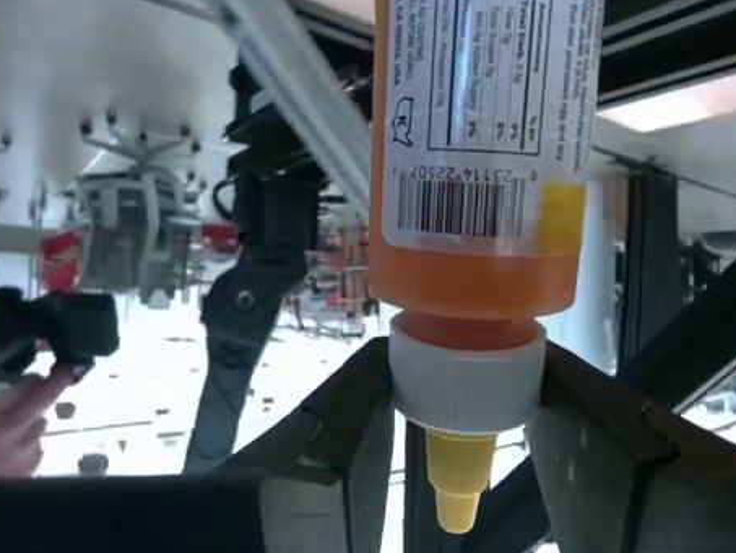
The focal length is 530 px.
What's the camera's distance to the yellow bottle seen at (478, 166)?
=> 78 millimetres.
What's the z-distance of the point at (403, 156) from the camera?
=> 82 millimetres.
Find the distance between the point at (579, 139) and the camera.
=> 81 millimetres.
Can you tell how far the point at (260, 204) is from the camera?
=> 432 millimetres.
